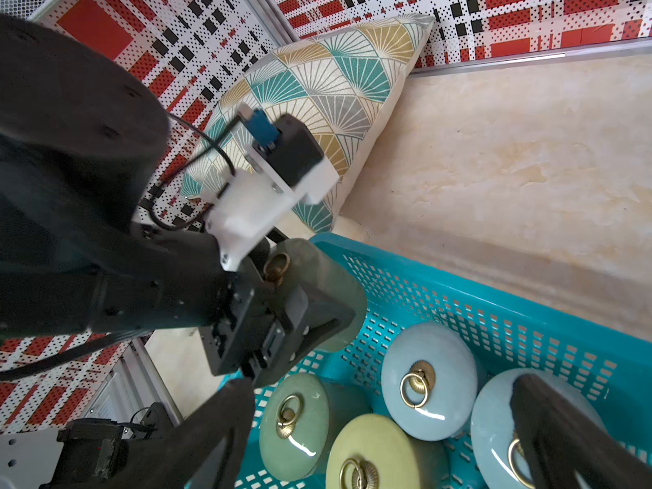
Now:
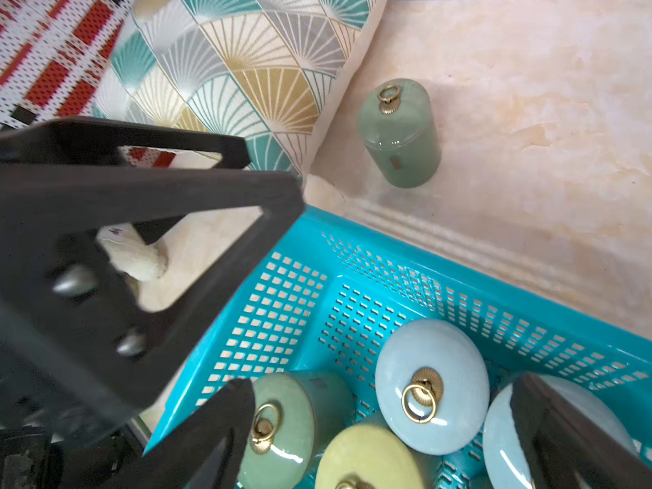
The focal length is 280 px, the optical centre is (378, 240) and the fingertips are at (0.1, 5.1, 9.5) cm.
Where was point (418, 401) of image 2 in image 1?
[414, 389]
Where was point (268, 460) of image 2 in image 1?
[287, 447]
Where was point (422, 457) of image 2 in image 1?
[418, 442]
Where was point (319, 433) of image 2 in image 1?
[333, 424]
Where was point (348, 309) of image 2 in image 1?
[367, 329]
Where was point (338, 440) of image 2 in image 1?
[348, 426]
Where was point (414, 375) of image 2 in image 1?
[411, 367]
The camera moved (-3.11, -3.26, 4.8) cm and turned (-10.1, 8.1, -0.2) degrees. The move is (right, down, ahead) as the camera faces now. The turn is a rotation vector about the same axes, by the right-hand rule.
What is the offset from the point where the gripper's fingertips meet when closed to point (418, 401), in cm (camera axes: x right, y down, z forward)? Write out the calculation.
Same point in image 1: (414, 389)
Lens distortion: small
Without the rotation = (414, 389) rotated by (10.1, -8.1, 0.2) degrees = (373, 330)
Parallax in y = 330 - 401 = -71 px
Pixels from centre = 330 - 240 = 90 px
Depth = (focal length * move down - pixels from centre * move ahead) / parallax = (280 * (-3.26) - 90 * 4.8) / (-71) = (-912.8 - 432) / (-71) = -1344.8 / (-71) = 18.9 cm
Right of the camera ≈ 2.7 cm
Down from the camera ≈ 10.2 cm
Offset = (right, down, depth) - fingertips = (2.7, 10.2, 18.9) - (0.1, 5.1, 9.5) = (2.6, 5.1, 9.4) cm
Is that point where the fingertips would close? no
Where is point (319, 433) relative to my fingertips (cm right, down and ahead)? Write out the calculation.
Same point in image 1: (333, 424)
Lens distortion: small
Without the rotation = (333, 424) rotated by (10.1, -8.1, 0.2) degrees = (297, 364)
Parallax in y = 364 - 433 = -69 px
Pixels from centre = 364 - 240 = 124 px
Depth = (focal length * move down - pixels from centre * move ahead) / parallax = (280 * (-3.26) - 124 * 4.8) / (-69) = (-912.8 - 595.2) / (-69) = -1508 / (-69) = 21.9 cm
Right of the camera ≈ -4.6 cm
Down from the camera ≈ 14.1 cm
Offset = (right, down, depth) - fingertips = (-4.6, 14.1, 21.9) - (0.1, 5.1, 9.5) = (-4.7, 9.0, 12.4) cm
Is that point where the fingertips would close? no
